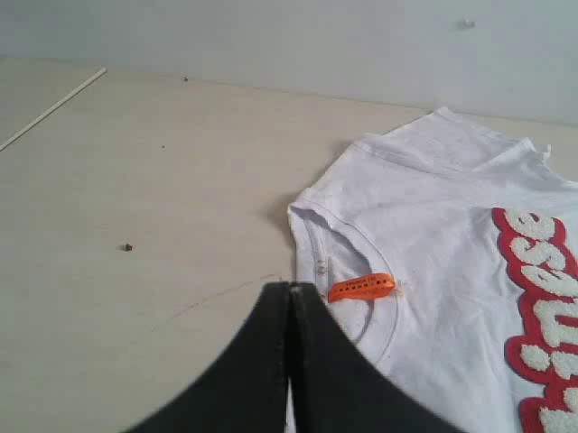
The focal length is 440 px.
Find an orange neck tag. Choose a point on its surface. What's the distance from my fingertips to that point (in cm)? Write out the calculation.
Where the fingertips would meet: at (293, 314), depth: about 12.0 cm
Orange neck tag: at (361, 287), depth: about 33.9 cm
Ahead = object depth - fingertip depth = 33.9 - 12.0 = 21.9 cm
Right of the fingertips: about 5.5 cm
Down from the fingertips: about 3.7 cm
Straight-line distance = sqrt(ahead^2 + right^2 + down^2) = sqrt(21.9^2 + 5.5^2 + 3.7^2) = 22.9 cm
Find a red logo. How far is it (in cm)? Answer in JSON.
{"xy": [542, 316], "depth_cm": 34.4}
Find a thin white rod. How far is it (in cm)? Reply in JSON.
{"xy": [50, 110], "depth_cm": 55.8}
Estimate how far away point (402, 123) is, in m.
0.611
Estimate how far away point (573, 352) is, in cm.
31.8
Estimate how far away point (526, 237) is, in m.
0.419
